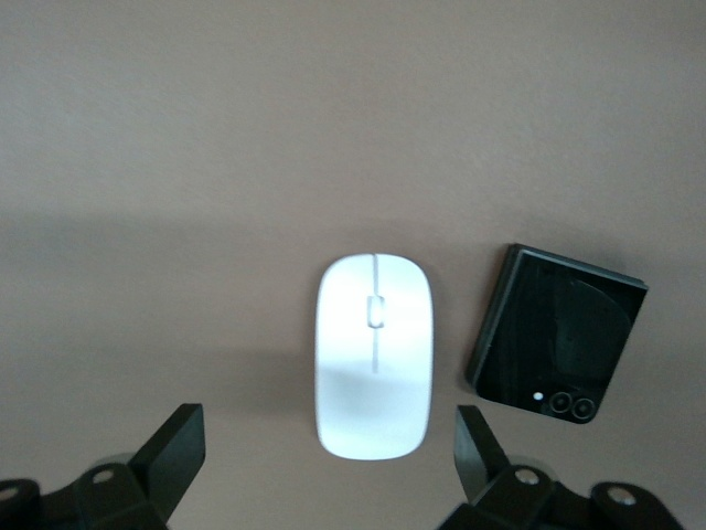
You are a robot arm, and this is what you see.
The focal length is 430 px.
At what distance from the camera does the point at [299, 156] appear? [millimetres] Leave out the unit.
217
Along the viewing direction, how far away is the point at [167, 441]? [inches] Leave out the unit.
4.9
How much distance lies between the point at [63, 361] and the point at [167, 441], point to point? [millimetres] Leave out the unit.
145
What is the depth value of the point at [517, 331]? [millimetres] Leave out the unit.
220
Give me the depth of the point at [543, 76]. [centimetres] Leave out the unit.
21.5
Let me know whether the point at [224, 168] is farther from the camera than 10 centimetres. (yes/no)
yes
